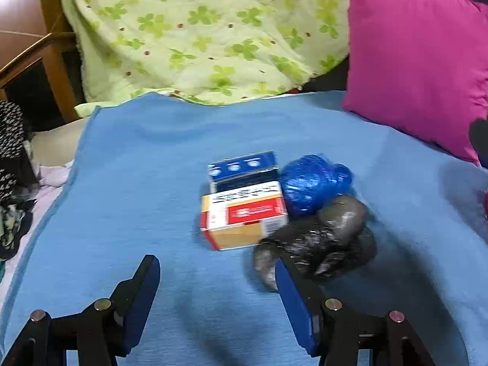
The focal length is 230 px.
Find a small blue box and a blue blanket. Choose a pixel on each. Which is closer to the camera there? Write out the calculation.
Small blue box: at (240, 171), depth ≈ 27.0 cm
Blue blanket: at (217, 360), depth ≈ 15.8 cm
Compare the depths: 15.8 < 27.0
Closer to the camera: blue blanket
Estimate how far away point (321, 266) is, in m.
0.17
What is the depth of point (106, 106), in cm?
60.8
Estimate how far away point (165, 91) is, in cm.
62.8
